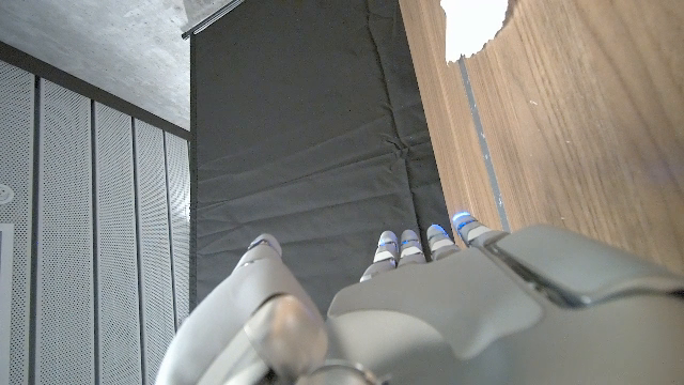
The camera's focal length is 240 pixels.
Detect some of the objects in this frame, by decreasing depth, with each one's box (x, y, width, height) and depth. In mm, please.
black fabric sheet: [192, 0, 257, 312]; 761 mm
white torn paper: [440, 0, 68, 63]; 243 mm

